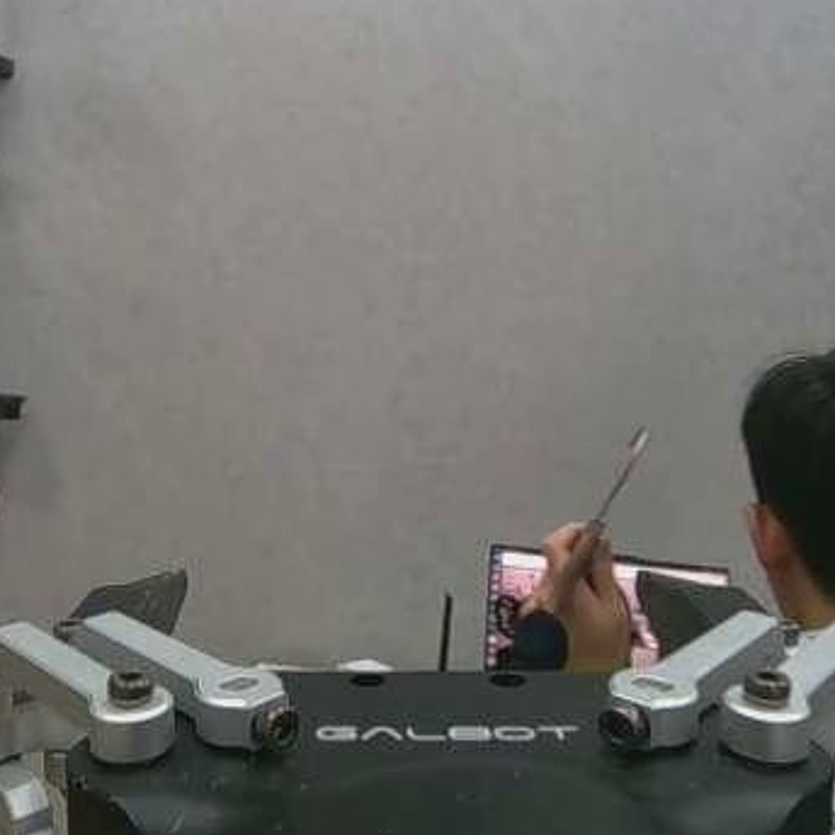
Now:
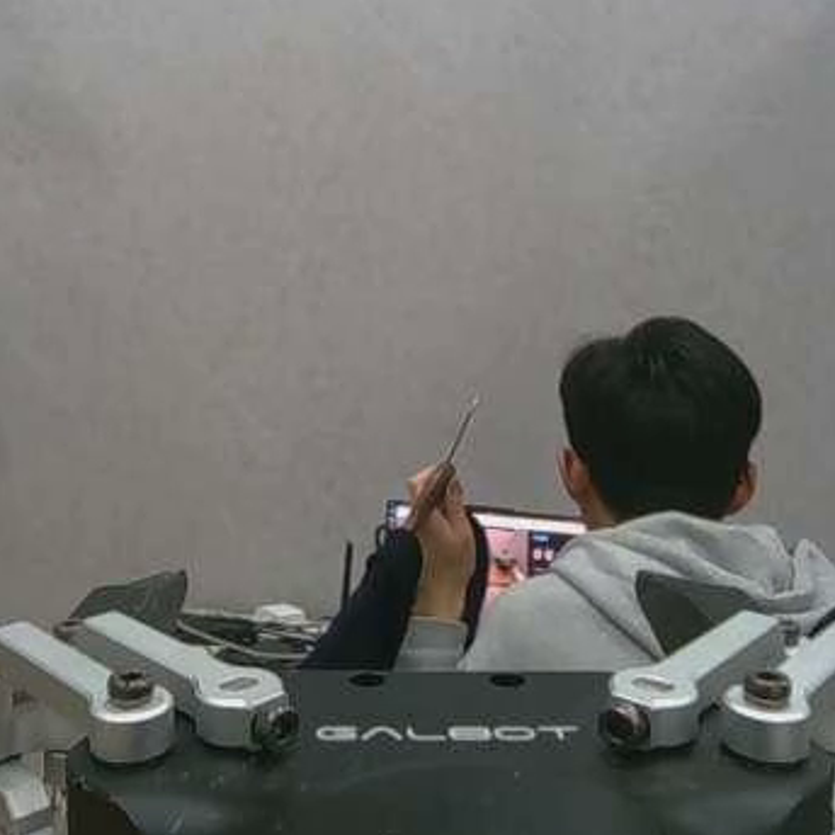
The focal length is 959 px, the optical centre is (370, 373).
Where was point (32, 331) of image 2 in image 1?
[90, 347]
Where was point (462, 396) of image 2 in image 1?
[574, 423]
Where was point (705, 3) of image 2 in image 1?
out of view
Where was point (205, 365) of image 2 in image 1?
[280, 386]
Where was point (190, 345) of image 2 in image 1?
[264, 364]
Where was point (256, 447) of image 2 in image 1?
[337, 479]
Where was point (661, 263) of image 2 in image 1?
[807, 268]
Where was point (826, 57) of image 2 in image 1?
out of view
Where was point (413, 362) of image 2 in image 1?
[518, 383]
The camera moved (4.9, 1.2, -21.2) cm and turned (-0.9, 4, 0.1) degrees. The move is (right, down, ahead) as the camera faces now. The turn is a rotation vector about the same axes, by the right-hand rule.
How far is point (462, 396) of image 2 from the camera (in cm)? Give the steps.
Same point in image 1: (574, 423)
Lens distortion: small
Corrected for the turn = (574, 423) rotated by (0.9, -4, -0.1) degrees = (505, 407)
Parallax in x = 505 − 462 = 43 px
Pixels from centre = 505 − 370 = 135 px
Depth = (focal length × move right − pixels from centre × move ahead) ÷ parallax = (959 × 4.9 − 135 × (-21.2)) ÷ 43 = (4699.1 − (-2862)) ÷ 43 = 7561.1 ÷ 43 = 175.8 cm
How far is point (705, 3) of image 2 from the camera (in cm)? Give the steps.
Same point in image 1: out of view, so can't triangulate
Depth by eye ≈ 179.6 cm
